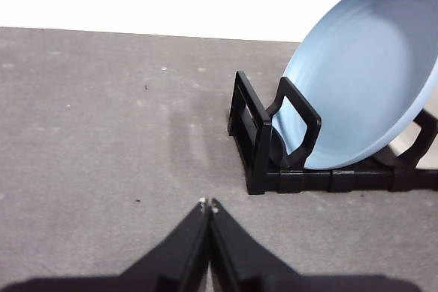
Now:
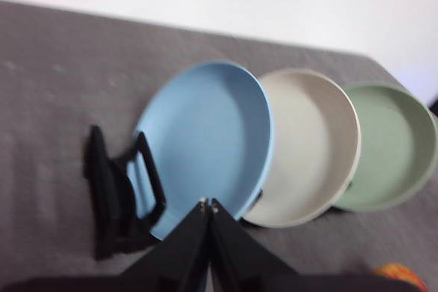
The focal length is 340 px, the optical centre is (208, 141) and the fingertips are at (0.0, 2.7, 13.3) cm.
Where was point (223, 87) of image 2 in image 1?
[377, 15]
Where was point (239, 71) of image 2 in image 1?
out of view
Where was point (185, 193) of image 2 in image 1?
[337, 131]
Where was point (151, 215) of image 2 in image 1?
[304, 144]
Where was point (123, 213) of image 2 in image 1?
[272, 152]
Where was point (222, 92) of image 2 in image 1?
[376, 20]
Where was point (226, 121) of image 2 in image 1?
[385, 46]
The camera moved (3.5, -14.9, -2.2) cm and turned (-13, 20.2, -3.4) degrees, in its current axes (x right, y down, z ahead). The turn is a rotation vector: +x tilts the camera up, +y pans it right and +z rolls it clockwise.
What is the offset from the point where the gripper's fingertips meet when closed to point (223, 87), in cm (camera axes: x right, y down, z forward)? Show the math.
Same point in image 1: (377, 15)
Lens distortion: small
With the camera's turn undone = (377, 15) rotated by (13, -20.2, 3.4) degrees = (264, -55)
Disparity in y = -55 - 87 = -142 px
Pixels from centre = -55 - 141 = -196 px
Depth = (focal length · move down - pixels from centre · move ahead) / disparity = (340 · (-14.9) - (-196) · (-2.2)) / (-142) = (-5066 - 431.2) / (-142) = -5497.2 / (-142) = 38.7 cm
Right of the camera = (x - centre x) · depth / focal length = (223 - 208) · 38.7 / 340 = 1.7 cm
Down from the camera = (y - centre y) · depth / focal length = (87 - 141) · 38.7 / 340 = -6.1 cm
From the fingertips = (right, down, depth) - fingertips = (1.7, -6.1, 38.7) - (0.0, 2.7, 13.3) = (1.7, -8.8, 25.4) cm
Between the fingers? no
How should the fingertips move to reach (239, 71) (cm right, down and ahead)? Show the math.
Same point in image 1: out of view, so can't triangulate
Depth by eye ≈ 35.5 cm
Right of the camera = (x - centre x) · depth / focal length = (239 - 208) · 35.5 / 340 = 3.2 cm
Down from the camera = (y - centre y) · depth / focal length = (71 - 141) · 35.5 / 340 = -7.3 cm
From the fingertips = (right, down, depth) - fingertips = (3.2, -7.3, 35.5) - (0.0, 2.7, 13.3) = (3.2, -10.0, 22.2) cm
Between the fingers? no
